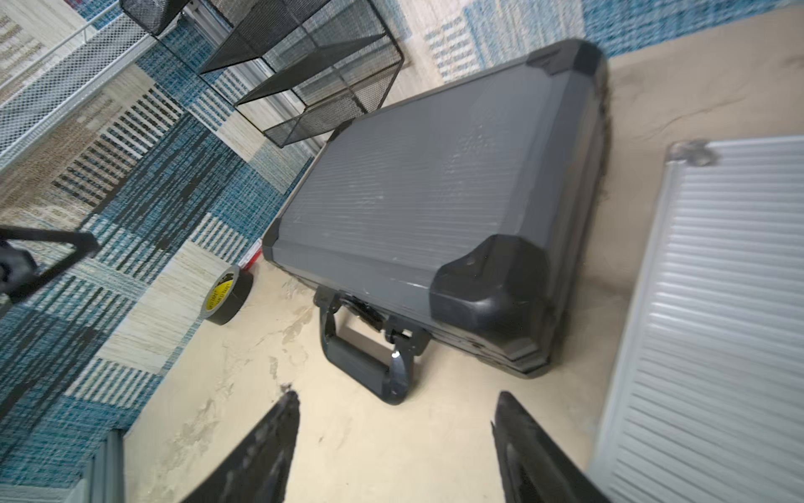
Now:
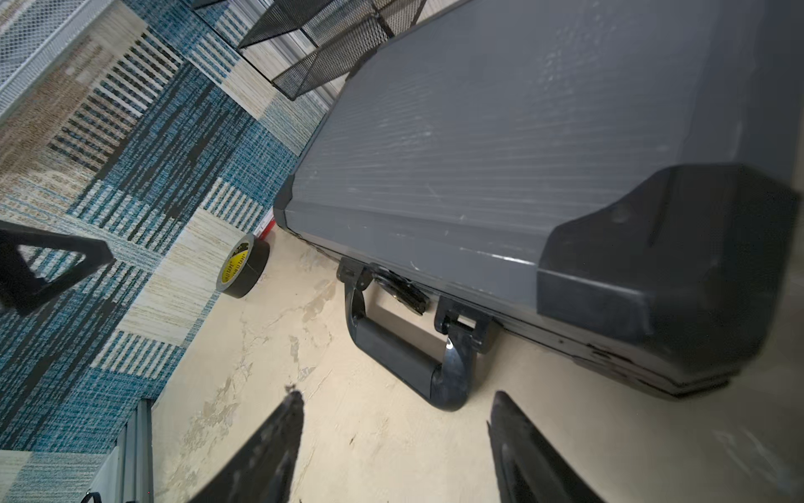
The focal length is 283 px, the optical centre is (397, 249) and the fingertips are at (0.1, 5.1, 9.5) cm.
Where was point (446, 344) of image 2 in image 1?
[393, 352]
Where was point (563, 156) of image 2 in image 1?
[451, 223]
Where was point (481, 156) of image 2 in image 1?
[412, 219]
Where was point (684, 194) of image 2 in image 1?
[496, 251]
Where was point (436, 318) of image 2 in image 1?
[386, 331]
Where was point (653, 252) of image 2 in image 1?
[477, 281]
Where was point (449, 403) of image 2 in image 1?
[395, 398]
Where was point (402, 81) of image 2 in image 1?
[369, 152]
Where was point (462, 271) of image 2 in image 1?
[393, 294]
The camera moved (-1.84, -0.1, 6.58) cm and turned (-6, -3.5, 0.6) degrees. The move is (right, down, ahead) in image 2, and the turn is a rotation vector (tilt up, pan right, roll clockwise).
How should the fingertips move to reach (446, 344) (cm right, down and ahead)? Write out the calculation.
Match in image 1: (393, 352)
Lens distortion: small
Without the rotation = (393, 352) rotated by (6, 3.5, -0.6) degrees = (411, 320)
Parallax in x = 411 - 446 = -35 px
Pixels from centre = 411 - 397 = 14 px
Depth = (focal length · move right - pixels from centre · move ahead) / parallax = (283 · (-1.84) - 14 · 6.58) / (-35) = (-520.72 - 92.12) / (-35) = -612.84 / (-35) = 17.5 cm
Right of the camera ≈ 3.1 cm
Down from the camera ≈ 5.5 cm
Offset = (right, down, depth) - fingertips = (3.1, 5.5, 17.5) - (0.1, 5.1, 9.5) = (3.0, 0.4, 8.0) cm
Between the fingers? no
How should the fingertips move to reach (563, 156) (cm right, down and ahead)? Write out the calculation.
Match in image 1: (451, 223)
Lens distortion: small
Without the rotation = (451, 223) rotated by (6, 3.5, -0.6) degrees = (470, 191)
Parallax in x = 470 - 563 = -93 px
Pixels from centre = 470 - 397 = 73 px
Depth = (focal length · move right - pixels from centre · move ahead) / parallax = (283 · (-1.84) - 73 · 6.58) / (-93) = (-520.72 - 480.34) / (-93) = -1001.06 / (-93) = 10.8 cm
Right of the camera ≈ 6.4 cm
Down from the camera ≈ -3.3 cm
Offset = (right, down, depth) - fingertips = (6.4, -3.3, 10.8) - (0.1, 5.1, 9.5) = (6.3, -8.4, 1.3) cm
Between the fingers? no
